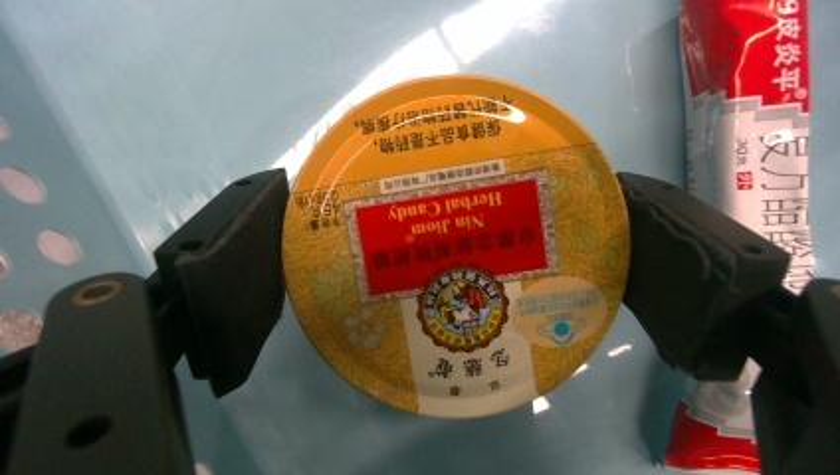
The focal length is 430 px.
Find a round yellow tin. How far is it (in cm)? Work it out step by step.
Location: (456, 232)
Opposite edges: (335, 125), (578, 367)
Size in the image = √((578 - 335)² + (367 - 125)²) = 343 px
Physical size ≈ 6.0 cm
Depth = focal length · physical size / size in the image = 430 · 6.0 / 343 = 7.5 cm
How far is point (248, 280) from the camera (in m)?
0.068
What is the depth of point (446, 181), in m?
0.073
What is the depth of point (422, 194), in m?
0.073
